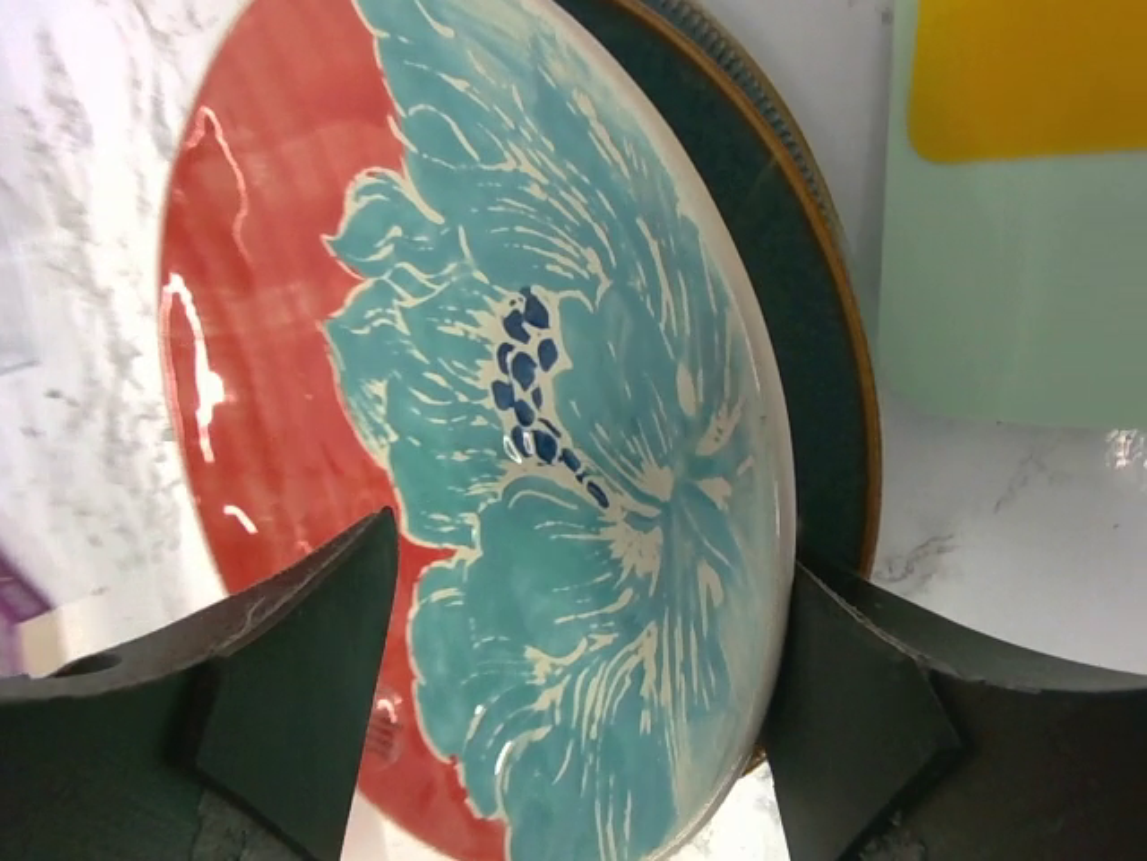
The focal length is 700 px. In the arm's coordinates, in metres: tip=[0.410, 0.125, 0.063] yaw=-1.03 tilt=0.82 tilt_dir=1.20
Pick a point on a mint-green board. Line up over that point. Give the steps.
Mint-green board: at (1013, 287)
Going straight down, the gripper lands at: (592, 511)
Offset right in the image ≈ 0.076 m
Offset up in the image ≈ 0.050 m
Image right, in the arm's axes = (cos(yaw), sin(yaw)) = (cos(-1.03), sin(-1.03)) = (0.515, -0.857)
Image up, in the arm's axes = (-sin(yaw), cos(yaw)) = (0.857, 0.515)
Move = offset right · image right + offset up · image up = 0.076 · (0.515, -0.857) + 0.050 · (0.857, 0.515) = (0.082, -0.039) m
New position = tip + move = (0.410, 0.125) + (0.082, -0.039) = (0.492, 0.086) m
Length of the move = √(0.082² + (-0.039)²) = 0.091 m
Lined up already (within 0.02 m)? 0.091 ≥ 0.02, so no
